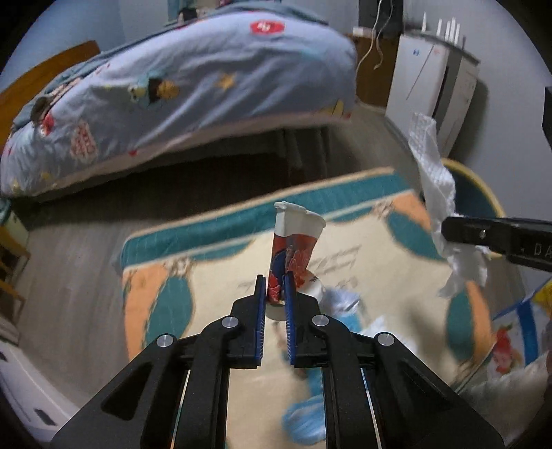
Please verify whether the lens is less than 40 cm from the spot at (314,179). No.
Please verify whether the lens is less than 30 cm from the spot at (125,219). No.
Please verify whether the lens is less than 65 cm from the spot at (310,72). Yes.
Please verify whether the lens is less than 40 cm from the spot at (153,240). Yes.
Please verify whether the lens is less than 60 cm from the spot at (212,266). Yes.
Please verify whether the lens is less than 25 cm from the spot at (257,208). No.
